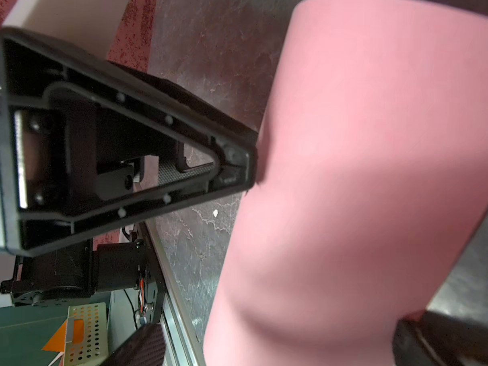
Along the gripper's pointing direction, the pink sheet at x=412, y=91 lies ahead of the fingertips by 1.9 cm.
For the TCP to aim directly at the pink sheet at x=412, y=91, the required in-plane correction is 3.9 cm right and 7.5 cm up.
